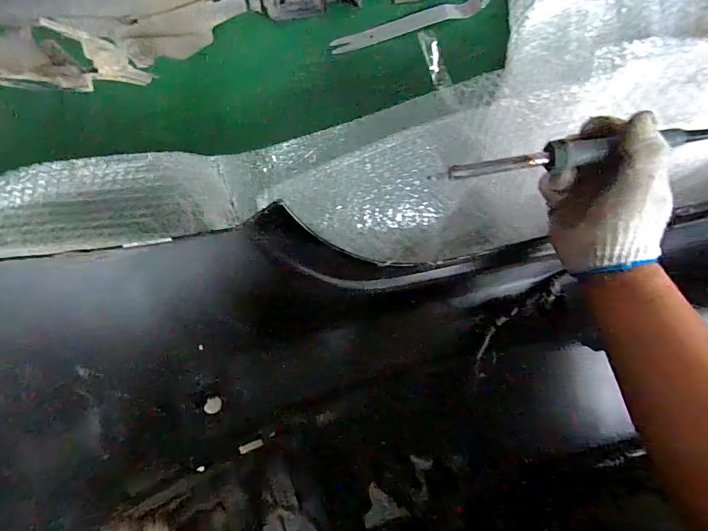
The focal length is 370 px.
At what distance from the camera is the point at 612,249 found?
0.32m

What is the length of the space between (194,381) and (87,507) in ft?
0.43

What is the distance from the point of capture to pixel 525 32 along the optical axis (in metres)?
0.52

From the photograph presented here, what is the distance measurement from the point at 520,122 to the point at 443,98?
0.392ft

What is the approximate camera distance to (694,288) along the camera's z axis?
0.54 metres

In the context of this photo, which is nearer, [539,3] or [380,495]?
[380,495]

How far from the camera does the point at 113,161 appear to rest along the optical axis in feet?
1.57

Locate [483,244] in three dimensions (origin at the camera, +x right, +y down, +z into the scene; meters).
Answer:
(0.159, -0.026, 0.457)

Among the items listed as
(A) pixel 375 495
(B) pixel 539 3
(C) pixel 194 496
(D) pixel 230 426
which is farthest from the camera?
(B) pixel 539 3

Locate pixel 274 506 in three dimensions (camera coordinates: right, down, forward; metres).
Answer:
(-0.089, 0.267, 0.405)

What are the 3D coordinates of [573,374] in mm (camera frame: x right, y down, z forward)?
(236, 118, 401)

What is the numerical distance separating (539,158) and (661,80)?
0.531ft

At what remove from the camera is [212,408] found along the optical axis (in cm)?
40.1

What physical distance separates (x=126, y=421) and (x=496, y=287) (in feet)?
1.40

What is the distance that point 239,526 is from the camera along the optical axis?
1.196ft

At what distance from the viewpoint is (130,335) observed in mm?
358

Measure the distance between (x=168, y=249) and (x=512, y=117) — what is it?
403 millimetres

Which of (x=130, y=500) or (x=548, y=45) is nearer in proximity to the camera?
(x=130, y=500)

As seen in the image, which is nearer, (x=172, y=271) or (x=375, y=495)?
(x=172, y=271)

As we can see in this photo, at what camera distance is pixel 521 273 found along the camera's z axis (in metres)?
0.44

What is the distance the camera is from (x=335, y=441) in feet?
1.51

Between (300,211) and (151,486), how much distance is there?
30.5cm

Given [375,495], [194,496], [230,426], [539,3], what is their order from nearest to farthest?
[194,496]
[230,426]
[375,495]
[539,3]
